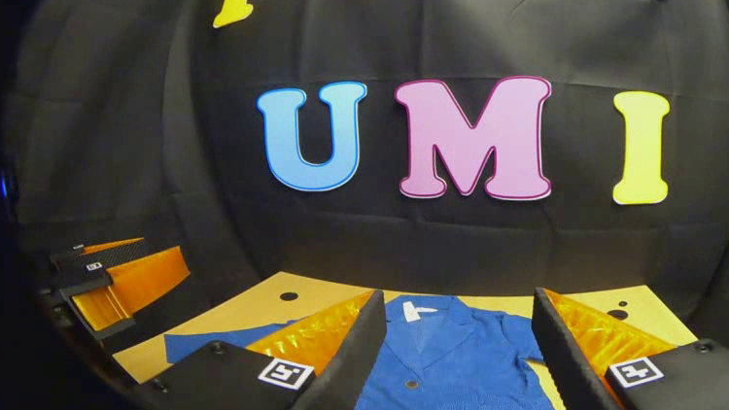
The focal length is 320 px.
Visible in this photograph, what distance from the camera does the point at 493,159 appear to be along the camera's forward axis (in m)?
0.62

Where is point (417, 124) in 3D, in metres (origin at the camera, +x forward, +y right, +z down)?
(0.671, 0.116, -0.205)

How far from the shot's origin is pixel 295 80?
2.523 ft

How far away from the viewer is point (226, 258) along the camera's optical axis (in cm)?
101.4

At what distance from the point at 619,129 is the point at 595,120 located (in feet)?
0.22

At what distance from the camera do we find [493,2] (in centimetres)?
53.8

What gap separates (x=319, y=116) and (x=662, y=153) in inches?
34.27

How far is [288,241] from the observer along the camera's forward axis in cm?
91.5

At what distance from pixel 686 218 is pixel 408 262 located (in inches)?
29.87

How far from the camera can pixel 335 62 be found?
722 millimetres

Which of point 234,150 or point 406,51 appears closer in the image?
point 406,51

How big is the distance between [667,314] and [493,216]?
0.53 meters

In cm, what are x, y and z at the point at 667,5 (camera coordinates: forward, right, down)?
(33.3, 73.5, -57.5)

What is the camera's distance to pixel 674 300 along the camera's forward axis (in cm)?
53.4

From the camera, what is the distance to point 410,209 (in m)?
0.74

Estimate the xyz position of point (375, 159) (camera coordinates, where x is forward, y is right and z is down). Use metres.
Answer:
(0.741, 0.025, -0.122)

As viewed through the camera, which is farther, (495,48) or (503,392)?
(495,48)

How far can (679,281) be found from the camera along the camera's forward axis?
0.52 m

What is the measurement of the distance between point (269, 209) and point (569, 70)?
2.936ft

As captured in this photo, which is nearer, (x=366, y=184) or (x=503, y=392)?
(x=503, y=392)

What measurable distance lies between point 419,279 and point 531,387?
45.0 cm
